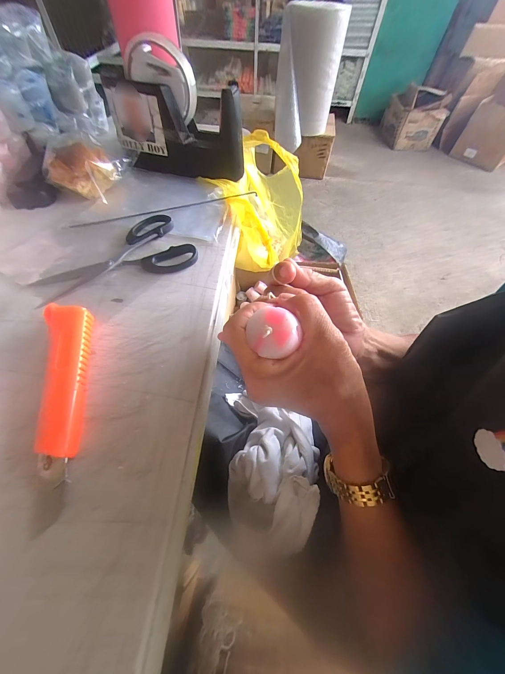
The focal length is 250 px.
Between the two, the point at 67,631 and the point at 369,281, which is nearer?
the point at 67,631

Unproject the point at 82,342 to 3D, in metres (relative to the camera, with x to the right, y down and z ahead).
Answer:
(-0.143, 0.004, 0.209)

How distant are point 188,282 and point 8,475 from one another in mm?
210

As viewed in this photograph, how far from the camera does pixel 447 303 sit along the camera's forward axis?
1.261m

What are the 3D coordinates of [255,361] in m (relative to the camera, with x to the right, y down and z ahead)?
(0.002, 0.016, 0.158)

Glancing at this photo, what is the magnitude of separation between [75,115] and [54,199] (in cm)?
18.0

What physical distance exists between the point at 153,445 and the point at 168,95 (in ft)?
1.364

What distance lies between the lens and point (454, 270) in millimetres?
1359

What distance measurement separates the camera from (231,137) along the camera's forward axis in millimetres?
358

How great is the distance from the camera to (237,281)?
32.62 inches

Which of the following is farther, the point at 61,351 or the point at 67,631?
the point at 61,351

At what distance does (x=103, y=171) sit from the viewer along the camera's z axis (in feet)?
1.099

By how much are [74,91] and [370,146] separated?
2505 millimetres

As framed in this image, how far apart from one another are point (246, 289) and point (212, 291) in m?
0.604

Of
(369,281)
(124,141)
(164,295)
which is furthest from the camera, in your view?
(369,281)

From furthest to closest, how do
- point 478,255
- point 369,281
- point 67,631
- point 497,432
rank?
point 478,255 > point 369,281 > point 67,631 > point 497,432

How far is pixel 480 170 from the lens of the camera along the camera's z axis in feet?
6.382

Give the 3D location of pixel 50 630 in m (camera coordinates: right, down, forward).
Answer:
(-0.110, 0.160, 0.135)

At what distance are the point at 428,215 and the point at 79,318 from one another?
6.684ft

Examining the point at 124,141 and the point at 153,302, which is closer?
the point at 153,302

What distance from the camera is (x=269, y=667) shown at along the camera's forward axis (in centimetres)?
38.9

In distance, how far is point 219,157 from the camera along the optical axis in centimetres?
36.6

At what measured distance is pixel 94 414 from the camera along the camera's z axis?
0.637 ft
